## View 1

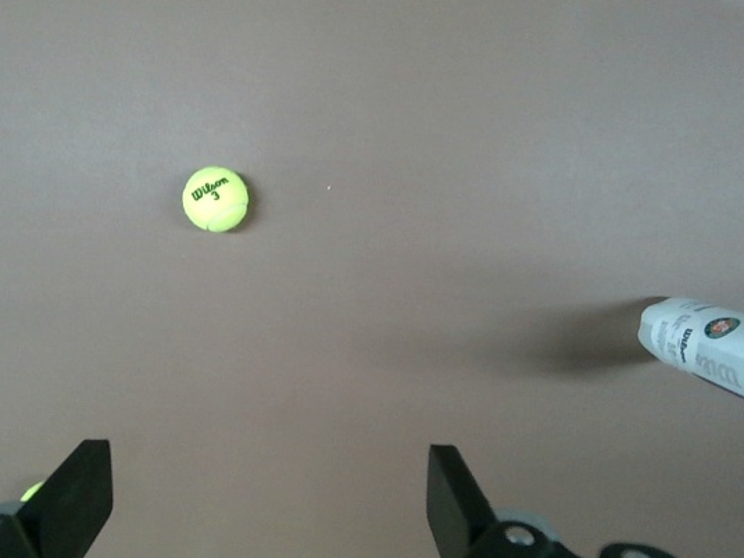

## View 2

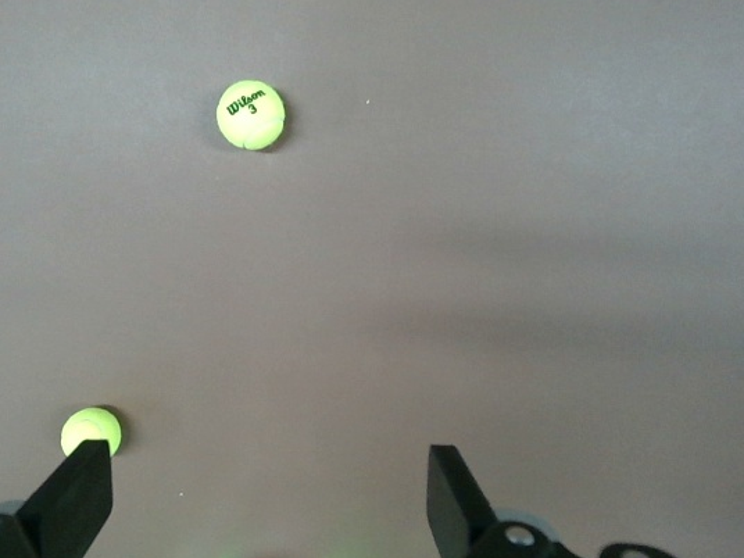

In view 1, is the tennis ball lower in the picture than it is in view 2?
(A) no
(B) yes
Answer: (B)
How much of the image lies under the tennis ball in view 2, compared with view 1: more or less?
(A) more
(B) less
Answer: (A)
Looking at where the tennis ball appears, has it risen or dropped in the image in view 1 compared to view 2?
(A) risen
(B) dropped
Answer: (B)
